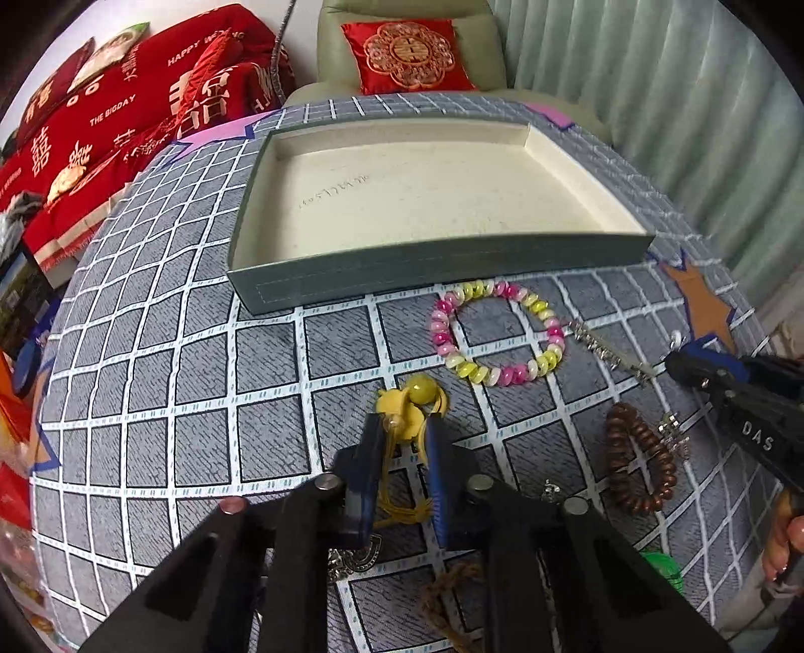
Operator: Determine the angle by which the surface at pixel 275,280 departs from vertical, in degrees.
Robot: 0 degrees
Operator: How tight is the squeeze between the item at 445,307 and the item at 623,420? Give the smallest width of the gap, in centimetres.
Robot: 3.7 cm
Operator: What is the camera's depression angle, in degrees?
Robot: 56 degrees
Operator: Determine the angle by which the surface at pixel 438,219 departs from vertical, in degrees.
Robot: 89 degrees
